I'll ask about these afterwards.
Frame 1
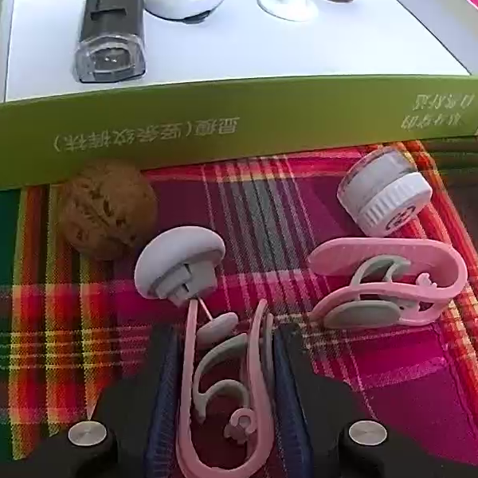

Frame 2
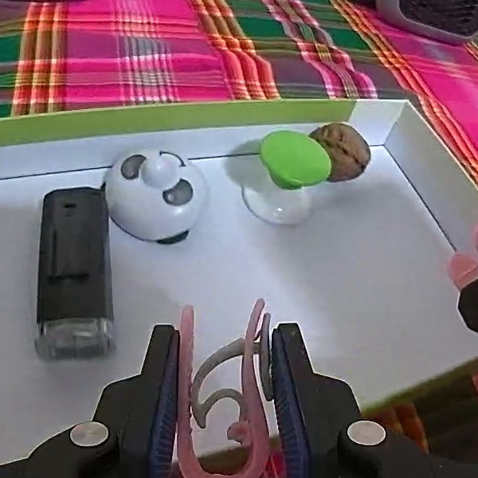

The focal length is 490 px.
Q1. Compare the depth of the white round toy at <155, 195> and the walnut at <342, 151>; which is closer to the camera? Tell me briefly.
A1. The white round toy is the nearer one.

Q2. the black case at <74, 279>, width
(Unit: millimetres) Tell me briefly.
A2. Best guess: 26 mm.

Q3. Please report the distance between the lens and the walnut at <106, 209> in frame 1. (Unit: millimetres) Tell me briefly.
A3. Roughly 128 mm from the viewpoint.

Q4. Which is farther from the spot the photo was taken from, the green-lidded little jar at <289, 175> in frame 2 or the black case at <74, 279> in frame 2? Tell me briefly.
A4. The more distant is the green-lidded little jar.

